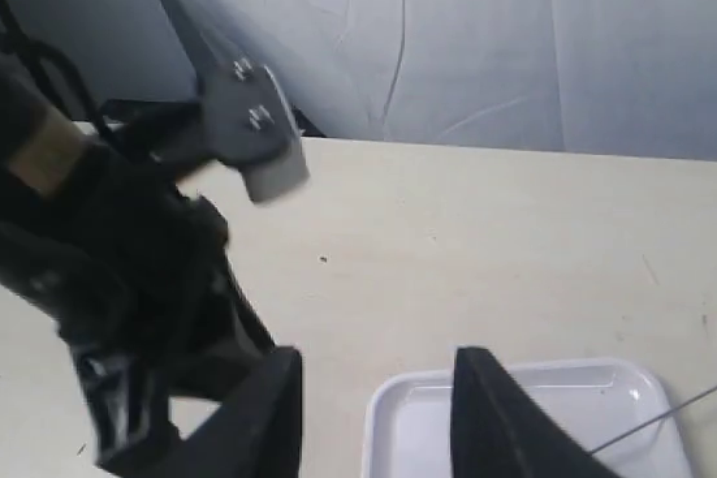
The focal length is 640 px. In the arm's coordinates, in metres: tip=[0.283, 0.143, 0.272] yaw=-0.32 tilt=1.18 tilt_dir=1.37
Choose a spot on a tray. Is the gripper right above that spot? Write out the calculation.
Tray: pixel (596, 399)
Going straight down, the gripper lands: below the image
Offset right in the image ≈ 0.069 m
Offset up in the image ≈ 0.163 m
Image right, in the arm's axes = (cos(yaw), sin(yaw)) = (cos(-0.32), sin(-0.32)) = (0.949, -0.315)
Image up, in the arm's axes = (-sin(yaw), cos(yaw)) = (0.315, 0.949)
Move = offset right × image right + offset up × image up = 0.069 × (0.949, -0.315) + 0.163 × (0.315, 0.949) = (0.117, 0.133) m
Goal = tip + move = (0.283, 0.143) + (0.117, 0.133) = (0.400, 0.276) m
Length of the move = √(0.117² + 0.133²) = 0.177 m
Lined up (within 0.02 m)? 0.177 ≥ 0.02, so no
